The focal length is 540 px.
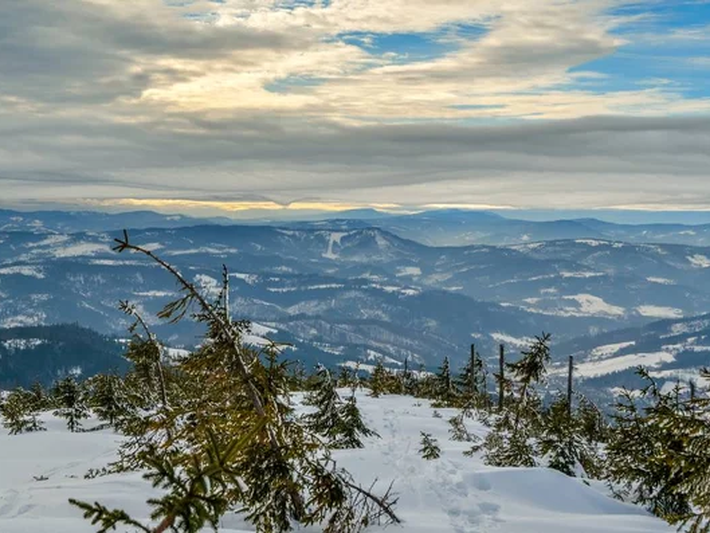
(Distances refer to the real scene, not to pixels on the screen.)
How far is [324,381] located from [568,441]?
8088 mm

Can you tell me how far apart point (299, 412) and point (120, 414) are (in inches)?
354

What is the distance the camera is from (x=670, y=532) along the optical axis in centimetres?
858

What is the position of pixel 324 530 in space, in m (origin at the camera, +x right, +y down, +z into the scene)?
(-0.44, 3.74, 7.58)

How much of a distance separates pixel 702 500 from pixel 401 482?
6104 mm

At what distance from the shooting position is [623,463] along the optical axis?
12.0 m

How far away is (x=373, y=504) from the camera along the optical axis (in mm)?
9051

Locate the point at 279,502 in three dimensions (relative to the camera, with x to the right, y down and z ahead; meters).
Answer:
(-1.07, 3.38, 7.65)

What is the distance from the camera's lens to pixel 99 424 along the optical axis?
27.5 m

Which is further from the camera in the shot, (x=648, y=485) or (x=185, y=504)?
(x=648, y=485)

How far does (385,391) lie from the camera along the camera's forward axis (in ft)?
147

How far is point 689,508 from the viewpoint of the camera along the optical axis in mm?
10763

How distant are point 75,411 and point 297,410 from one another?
11237mm

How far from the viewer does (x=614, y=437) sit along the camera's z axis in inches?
547

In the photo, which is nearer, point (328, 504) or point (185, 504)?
point (185, 504)

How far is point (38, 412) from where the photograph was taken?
3056cm

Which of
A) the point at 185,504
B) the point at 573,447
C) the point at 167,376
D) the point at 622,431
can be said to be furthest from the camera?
the point at 167,376

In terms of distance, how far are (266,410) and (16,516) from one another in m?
5.58

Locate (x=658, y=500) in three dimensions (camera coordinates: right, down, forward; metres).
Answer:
(6.07, 4.69, 10.88)

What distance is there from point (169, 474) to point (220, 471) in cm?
38

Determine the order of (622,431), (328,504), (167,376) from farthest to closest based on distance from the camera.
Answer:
(167,376)
(622,431)
(328,504)

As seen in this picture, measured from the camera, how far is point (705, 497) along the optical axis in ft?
20.2

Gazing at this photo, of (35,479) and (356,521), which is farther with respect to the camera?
(35,479)
